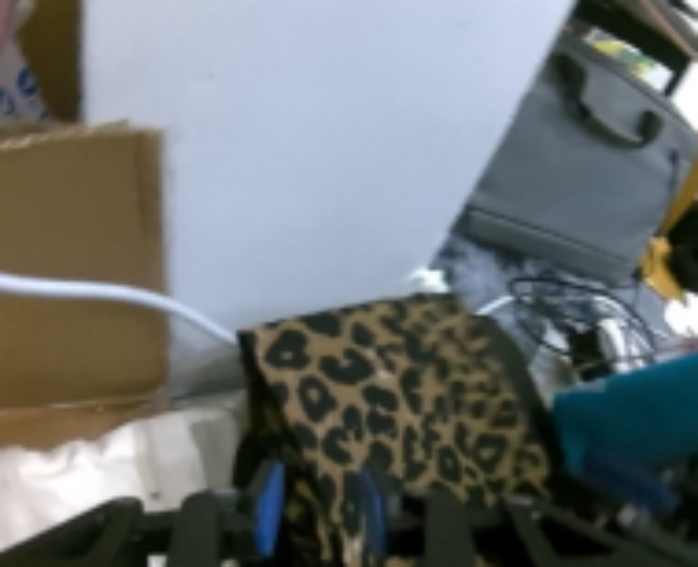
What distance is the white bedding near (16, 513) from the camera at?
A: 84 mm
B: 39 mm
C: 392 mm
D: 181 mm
D
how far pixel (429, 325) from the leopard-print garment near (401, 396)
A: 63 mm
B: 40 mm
A
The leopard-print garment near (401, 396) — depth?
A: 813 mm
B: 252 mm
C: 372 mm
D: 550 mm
B
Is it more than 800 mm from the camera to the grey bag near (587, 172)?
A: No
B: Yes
A
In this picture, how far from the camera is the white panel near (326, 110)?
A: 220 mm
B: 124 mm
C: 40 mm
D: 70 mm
A
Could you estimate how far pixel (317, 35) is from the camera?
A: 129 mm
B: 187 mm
B
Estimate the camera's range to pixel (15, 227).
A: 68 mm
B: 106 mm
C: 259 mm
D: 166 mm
D
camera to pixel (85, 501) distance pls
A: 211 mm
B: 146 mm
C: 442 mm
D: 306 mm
A
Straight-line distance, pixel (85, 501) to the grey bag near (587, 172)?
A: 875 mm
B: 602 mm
B
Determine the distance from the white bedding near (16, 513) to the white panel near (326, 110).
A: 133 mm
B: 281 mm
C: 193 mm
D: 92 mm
B
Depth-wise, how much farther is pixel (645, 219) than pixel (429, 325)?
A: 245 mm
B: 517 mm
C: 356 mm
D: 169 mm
A
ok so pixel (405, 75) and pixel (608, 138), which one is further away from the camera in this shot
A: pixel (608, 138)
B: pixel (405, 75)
A
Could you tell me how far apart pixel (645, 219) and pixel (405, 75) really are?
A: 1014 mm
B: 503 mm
B
